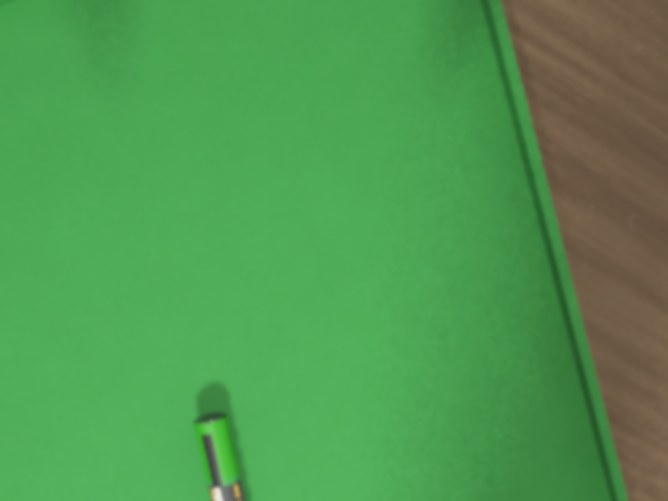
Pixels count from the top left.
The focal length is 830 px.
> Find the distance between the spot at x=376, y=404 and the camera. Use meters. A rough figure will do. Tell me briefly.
The estimated depth of the spot at x=376, y=404 from the camera is 0.26 meters.
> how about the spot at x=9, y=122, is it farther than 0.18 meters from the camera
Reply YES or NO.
YES
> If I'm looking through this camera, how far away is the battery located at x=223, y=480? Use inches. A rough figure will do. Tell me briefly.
The distance between the lens and the battery located at x=223, y=480 is 10 inches.
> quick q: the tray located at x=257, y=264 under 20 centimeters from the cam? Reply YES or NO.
NO
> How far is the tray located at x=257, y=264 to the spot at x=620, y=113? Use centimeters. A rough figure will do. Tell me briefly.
The 3D distance between the tray located at x=257, y=264 and the spot at x=620, y=113 comes to 12 centimeters.
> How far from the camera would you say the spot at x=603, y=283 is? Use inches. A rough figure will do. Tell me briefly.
The distance from the camera to the spot at x=603, y=283 is 10 inches.
